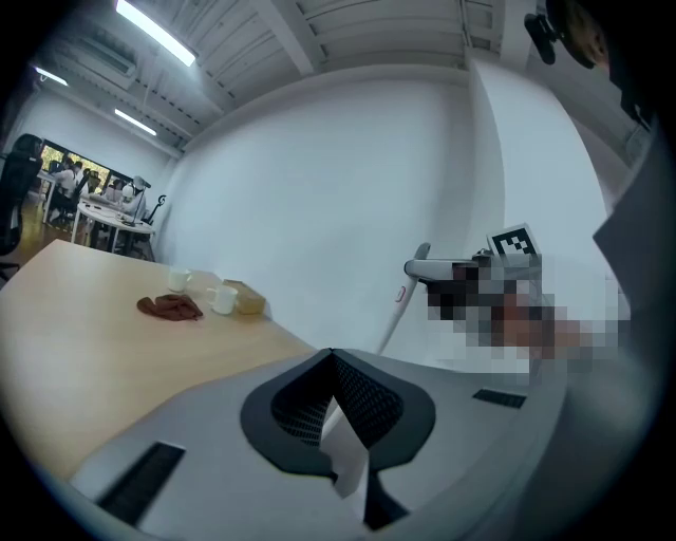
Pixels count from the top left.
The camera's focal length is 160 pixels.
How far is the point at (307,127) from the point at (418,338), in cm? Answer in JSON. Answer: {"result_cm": 137.9}
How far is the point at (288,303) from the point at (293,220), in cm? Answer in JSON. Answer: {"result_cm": 41.6}
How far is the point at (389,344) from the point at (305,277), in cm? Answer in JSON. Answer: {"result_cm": 44.2}
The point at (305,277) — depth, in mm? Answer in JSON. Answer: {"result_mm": 703}
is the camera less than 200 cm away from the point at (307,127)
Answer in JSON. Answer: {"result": true}
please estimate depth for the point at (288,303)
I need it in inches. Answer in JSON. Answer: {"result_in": 28.2}
